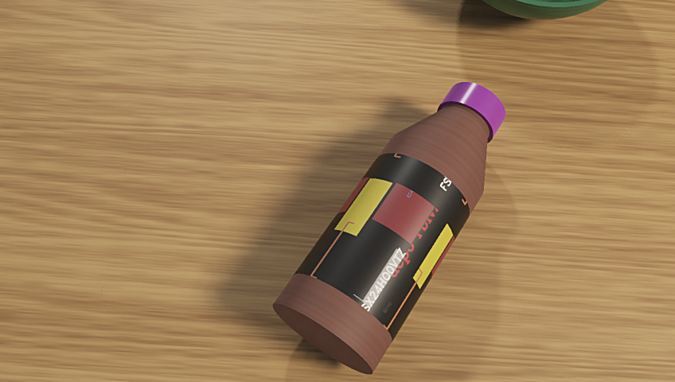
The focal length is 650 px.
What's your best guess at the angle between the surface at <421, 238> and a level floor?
roughly 34°
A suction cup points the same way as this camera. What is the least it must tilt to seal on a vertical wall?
roughly 65°
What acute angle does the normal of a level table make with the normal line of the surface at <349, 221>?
roughly 38°
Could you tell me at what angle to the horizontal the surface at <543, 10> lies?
roughly 78°
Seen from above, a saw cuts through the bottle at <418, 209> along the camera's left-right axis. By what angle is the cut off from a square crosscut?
roughly 30°
